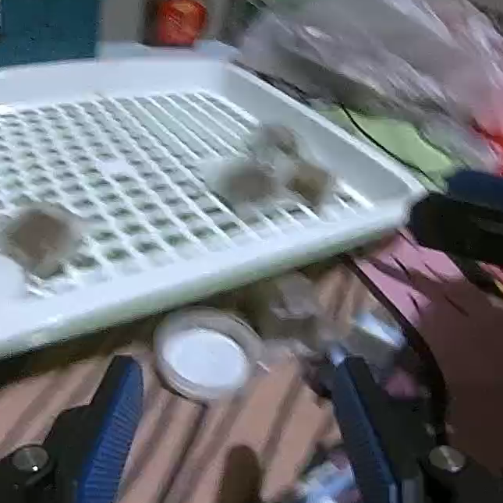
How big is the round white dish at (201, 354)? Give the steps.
Actual size ≈ 4.1 cm
Opposite edges: (154, 332), (252, 375)
Size in the image = √((252 - 154)² + (375 - 332)²) = 107 px
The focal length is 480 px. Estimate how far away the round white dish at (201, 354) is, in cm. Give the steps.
Distance from the camera = focal length × actual size / size in the image = 480 × 4.1 / 107 = 18.4 cm
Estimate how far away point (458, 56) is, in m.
0.423
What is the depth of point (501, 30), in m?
0.640
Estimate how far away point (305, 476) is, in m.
0.152
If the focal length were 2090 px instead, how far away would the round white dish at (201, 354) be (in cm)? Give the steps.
Distance from the camera = focal length × actual size / size in the image = 2090 × 4.1 / 107 = 80.1 cm
